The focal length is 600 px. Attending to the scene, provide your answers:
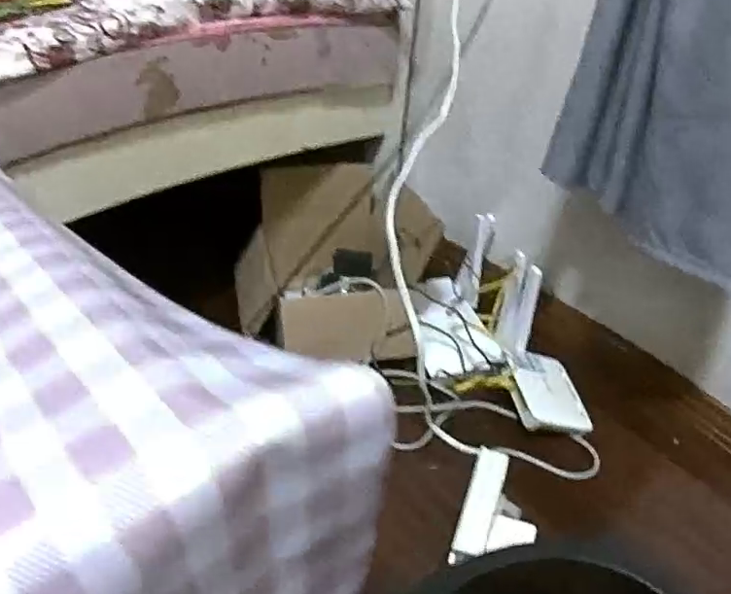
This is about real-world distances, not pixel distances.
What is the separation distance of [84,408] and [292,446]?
0.059 metres

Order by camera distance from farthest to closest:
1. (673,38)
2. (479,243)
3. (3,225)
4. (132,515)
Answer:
(479,243)
(673,38)
(3,225)
(132,515)

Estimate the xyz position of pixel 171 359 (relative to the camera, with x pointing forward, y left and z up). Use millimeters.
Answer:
(170, 57, -17)

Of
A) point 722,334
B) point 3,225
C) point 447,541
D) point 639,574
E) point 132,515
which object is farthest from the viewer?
point 722,334

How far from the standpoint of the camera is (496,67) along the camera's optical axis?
89.2 cm

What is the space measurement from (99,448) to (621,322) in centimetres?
86.7

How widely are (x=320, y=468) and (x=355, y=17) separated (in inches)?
33.19

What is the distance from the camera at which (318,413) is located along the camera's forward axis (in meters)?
0.166

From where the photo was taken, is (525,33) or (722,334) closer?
(722,334)

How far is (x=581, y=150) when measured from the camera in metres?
0.657

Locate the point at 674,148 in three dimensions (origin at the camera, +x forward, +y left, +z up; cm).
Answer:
(55.6, -31.7, 17.4)

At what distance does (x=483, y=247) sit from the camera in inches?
38.57

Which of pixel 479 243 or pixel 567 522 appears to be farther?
pixel 479 243

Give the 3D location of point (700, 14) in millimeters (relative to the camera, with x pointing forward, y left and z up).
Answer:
(491, -330, 313)

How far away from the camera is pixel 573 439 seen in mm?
773

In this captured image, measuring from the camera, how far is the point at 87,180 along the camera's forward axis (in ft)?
2.216

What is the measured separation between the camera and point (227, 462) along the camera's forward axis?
0.146 meters

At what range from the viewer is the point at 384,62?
36.76 inches

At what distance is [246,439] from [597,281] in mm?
835

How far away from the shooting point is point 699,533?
2.105 feet

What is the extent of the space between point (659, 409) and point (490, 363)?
0.912ft

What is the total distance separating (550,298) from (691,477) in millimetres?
366

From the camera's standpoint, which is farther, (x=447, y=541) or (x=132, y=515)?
(x=447, y=541)
